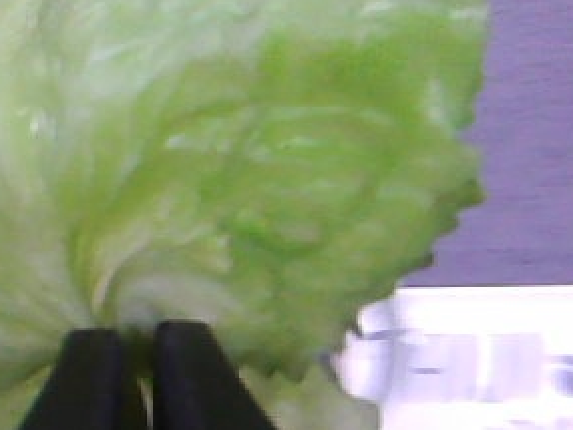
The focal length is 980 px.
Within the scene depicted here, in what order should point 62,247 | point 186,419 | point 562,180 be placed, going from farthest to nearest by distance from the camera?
point 562,180 → point 62,247 → point 186,419

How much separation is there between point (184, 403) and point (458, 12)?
55 mm

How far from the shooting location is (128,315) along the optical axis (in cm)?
12.4

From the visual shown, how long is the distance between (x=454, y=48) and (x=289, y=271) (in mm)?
33

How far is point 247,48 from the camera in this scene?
0.118 metres

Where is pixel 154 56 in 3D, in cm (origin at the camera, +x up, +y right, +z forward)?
(1.9, -1.6, 11.6)

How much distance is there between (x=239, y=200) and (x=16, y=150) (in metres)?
0.028

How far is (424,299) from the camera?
1.450 ft

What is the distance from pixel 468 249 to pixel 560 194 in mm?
60

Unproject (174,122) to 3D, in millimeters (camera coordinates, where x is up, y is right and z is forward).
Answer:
(11, -13, 118)

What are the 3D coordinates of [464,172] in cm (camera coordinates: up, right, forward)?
(0.5, 2.1, 12.1)

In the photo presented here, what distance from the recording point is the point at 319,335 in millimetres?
128

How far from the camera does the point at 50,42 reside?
11.3cm

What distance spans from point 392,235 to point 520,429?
330mm

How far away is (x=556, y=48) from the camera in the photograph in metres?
0.530

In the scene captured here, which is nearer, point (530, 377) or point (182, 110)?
point (182, 110)

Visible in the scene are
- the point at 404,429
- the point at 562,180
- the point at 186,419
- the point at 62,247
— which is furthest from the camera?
the point at 562,180

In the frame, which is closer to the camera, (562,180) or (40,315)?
(40,315)

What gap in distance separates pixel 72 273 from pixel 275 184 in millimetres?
27

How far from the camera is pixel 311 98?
12.0cm

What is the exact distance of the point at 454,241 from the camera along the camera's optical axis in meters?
0.461

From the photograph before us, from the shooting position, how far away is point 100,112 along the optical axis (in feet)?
0.378

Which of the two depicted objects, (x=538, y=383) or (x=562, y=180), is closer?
(x=538, y=383)
